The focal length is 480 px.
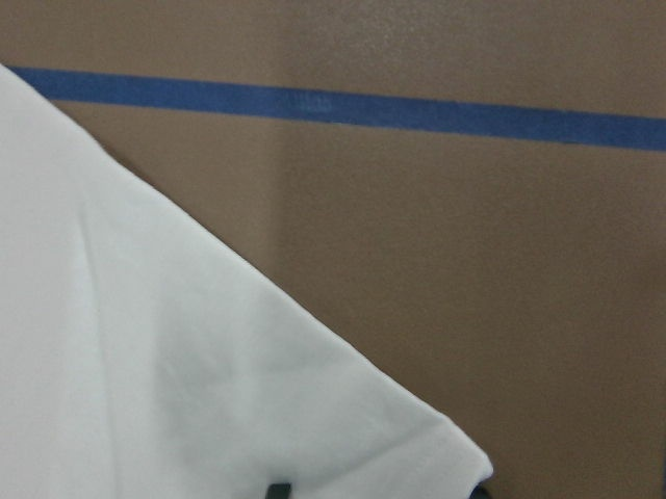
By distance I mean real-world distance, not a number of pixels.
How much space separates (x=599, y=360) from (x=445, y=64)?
0.104 m

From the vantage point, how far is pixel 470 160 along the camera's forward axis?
0.152 metres

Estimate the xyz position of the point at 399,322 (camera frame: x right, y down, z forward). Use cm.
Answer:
(2.0, 2.4, 15.1)

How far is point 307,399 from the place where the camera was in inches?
5.94

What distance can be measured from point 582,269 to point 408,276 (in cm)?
5.3

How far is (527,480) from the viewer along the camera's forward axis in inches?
5.80

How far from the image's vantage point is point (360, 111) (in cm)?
15.4

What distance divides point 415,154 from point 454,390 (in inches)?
2.95

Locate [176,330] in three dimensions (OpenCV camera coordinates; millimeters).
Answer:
(-50, 26, 154)

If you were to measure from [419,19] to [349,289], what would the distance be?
8.9 centimetres

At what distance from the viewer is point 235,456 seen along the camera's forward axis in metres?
0.151

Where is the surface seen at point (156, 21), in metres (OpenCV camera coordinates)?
(-0.059, -0.075, 0.158)

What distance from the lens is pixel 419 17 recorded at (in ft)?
0.505

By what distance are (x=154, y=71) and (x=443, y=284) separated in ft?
0.382

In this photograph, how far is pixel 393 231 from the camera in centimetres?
15.2

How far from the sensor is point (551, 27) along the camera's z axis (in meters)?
0.152

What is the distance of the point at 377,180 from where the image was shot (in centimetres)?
15.3
